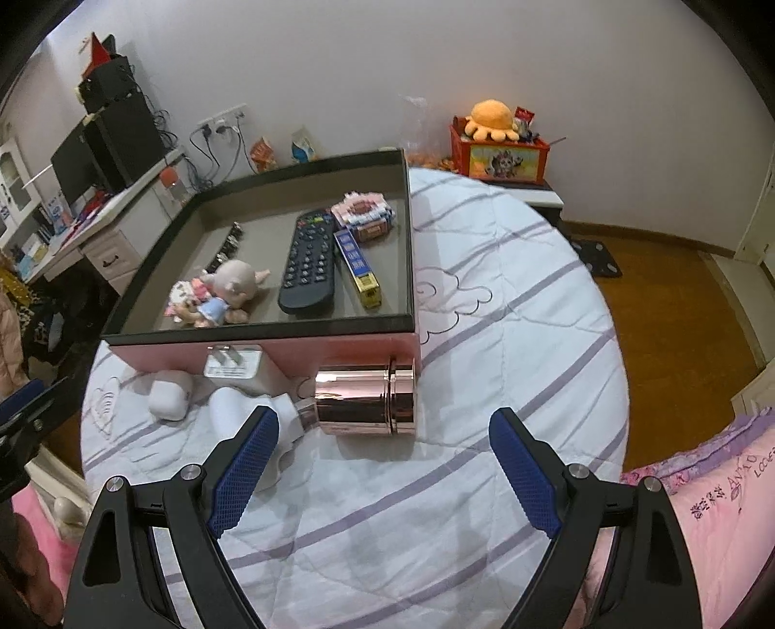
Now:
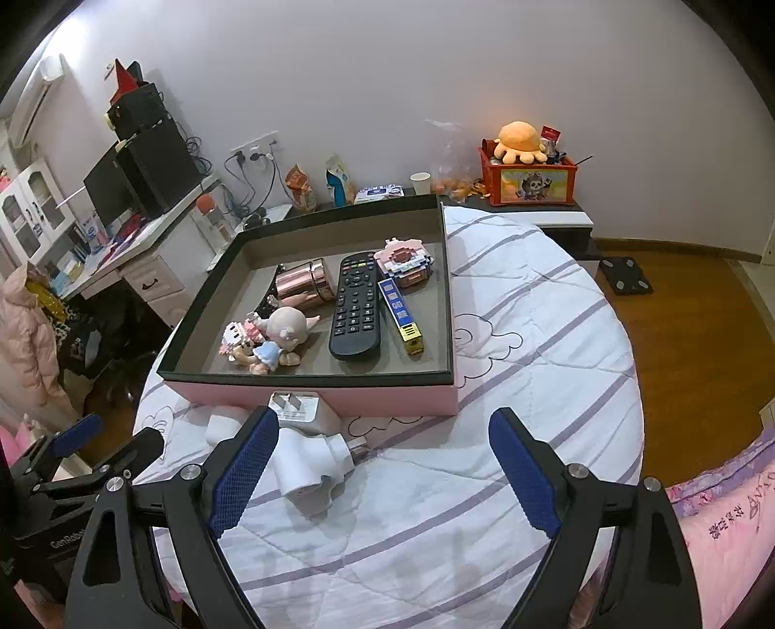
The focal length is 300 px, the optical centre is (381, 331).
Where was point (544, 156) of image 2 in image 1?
[516, 135]
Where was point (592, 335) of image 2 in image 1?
[568, 293]
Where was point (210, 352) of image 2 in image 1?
[159, 317]
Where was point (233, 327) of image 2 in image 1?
[180, 286]
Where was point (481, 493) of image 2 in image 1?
[450, 463]
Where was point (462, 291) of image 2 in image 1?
[426, 245]
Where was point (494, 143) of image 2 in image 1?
[466, 120]
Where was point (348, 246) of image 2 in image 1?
[307, 204]
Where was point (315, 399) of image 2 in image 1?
[257, 353]
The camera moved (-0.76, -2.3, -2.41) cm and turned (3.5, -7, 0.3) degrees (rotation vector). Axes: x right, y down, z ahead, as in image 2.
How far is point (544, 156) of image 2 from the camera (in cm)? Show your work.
Match in image 1: (516, 135)
Lens distortion: too large to triangulate
Estimated depth ≈ 76.6 cm
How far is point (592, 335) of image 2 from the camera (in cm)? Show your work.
Match in image 1: (568, 293)
Lens distortion: too large to triangulate
Estimated depth ≈ 21.5 cm
